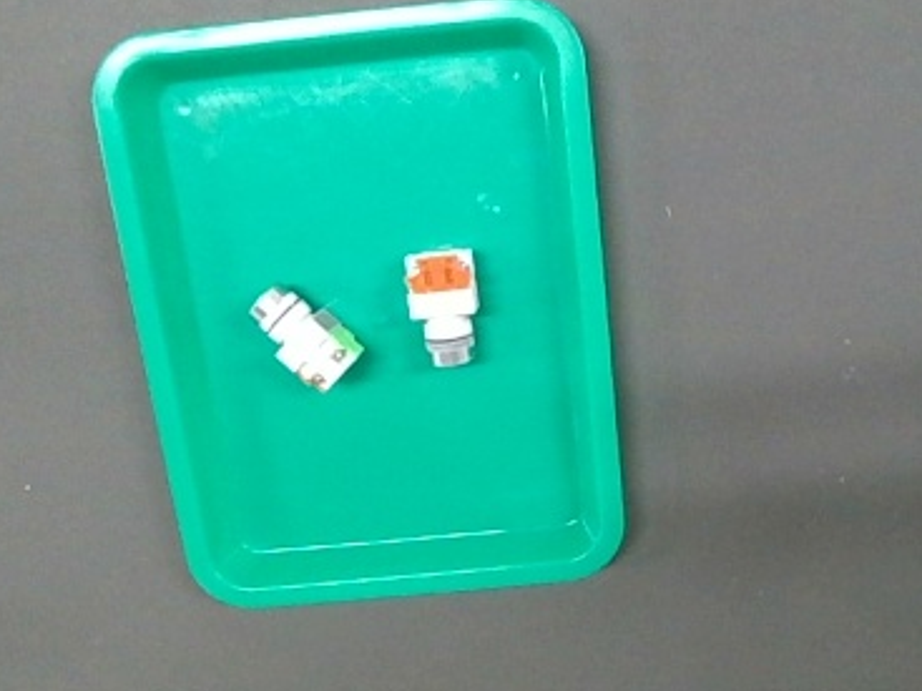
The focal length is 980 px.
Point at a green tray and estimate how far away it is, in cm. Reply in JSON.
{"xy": [307, 152], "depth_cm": 54.9}
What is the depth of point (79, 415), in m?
0.589
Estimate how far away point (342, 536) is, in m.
0.608
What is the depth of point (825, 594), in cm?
61.9
